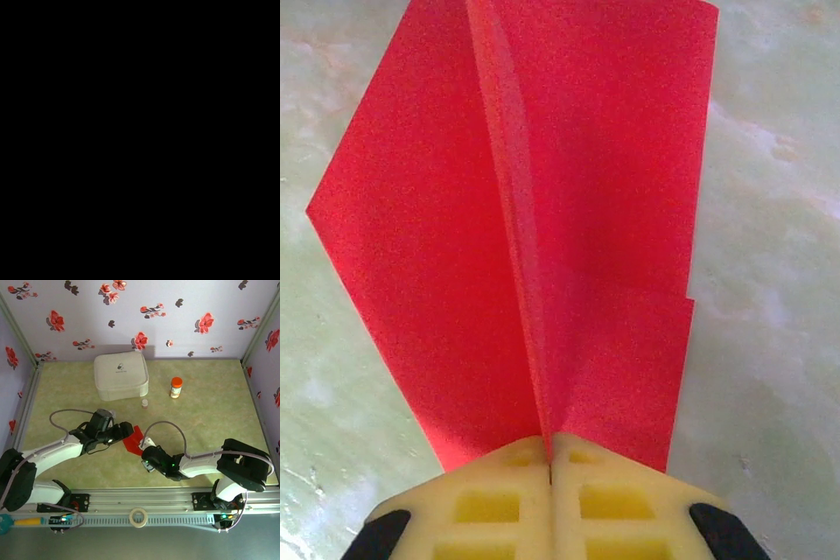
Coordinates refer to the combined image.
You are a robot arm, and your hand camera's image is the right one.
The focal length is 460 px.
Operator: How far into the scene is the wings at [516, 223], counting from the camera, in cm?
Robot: ~11.7cm
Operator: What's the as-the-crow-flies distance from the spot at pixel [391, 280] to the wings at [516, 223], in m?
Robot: ~0.034m
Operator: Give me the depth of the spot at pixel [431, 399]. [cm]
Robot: ~10.2cm
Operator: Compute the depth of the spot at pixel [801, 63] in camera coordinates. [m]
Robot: ~0.151m
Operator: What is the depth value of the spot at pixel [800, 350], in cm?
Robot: ~11.7cm
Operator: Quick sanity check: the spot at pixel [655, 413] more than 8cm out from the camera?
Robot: yes
